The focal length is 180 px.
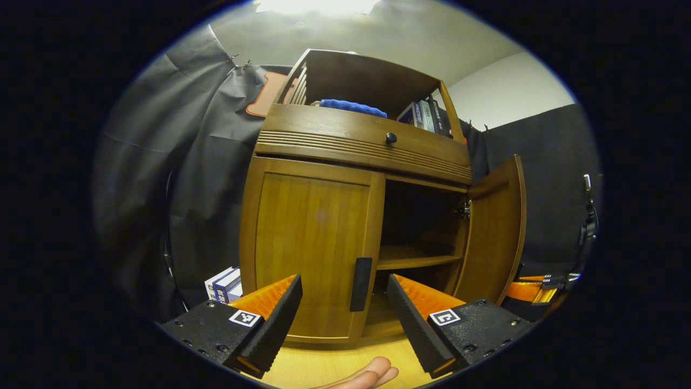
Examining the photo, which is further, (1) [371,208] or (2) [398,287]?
(1) [371,208]

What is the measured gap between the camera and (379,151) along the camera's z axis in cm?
32.9

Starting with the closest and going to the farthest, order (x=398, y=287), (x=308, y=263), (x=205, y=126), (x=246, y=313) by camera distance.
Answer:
(x=246, y=313), (x=398, y=287), (x=308, y=263), (x=205, y=126)

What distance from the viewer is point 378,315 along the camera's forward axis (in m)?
0.416

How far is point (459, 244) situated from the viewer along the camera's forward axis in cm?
37.6

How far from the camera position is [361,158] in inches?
12.51

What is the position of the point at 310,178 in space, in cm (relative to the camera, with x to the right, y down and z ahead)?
(-6.0, -3.8, 29.8)

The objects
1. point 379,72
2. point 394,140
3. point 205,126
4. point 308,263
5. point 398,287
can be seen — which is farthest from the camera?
point 379,72

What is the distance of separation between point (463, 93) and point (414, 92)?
4.934 ft

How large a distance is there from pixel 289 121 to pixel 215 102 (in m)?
0.516

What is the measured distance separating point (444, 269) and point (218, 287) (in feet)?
1.911

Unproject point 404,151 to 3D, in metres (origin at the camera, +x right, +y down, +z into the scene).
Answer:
(0.130, -0.113, 0.343)

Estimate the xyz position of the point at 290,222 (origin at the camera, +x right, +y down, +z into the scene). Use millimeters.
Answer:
(-93, 50, 285)

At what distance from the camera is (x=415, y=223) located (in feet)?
1.975

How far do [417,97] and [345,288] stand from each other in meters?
0.840

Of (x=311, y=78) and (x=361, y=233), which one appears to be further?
(x=311, y=78)

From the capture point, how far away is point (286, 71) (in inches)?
24.34

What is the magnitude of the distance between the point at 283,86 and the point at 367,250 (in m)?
0.475

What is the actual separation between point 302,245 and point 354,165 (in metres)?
0.190

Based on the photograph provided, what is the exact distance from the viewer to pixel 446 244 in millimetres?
424

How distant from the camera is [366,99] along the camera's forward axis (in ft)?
2.218

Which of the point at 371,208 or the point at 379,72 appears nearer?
the point at 371,208

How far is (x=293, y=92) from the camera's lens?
43.6 cm
